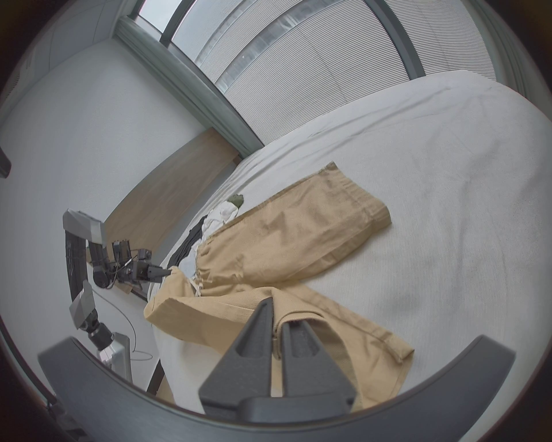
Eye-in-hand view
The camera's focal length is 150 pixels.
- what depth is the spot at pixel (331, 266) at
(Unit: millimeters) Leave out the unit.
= 173
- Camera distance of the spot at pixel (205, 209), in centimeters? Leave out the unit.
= 95.3
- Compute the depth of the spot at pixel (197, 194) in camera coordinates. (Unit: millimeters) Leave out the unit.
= 1075
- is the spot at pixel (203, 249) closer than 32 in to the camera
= yes
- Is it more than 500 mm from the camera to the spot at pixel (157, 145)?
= yes
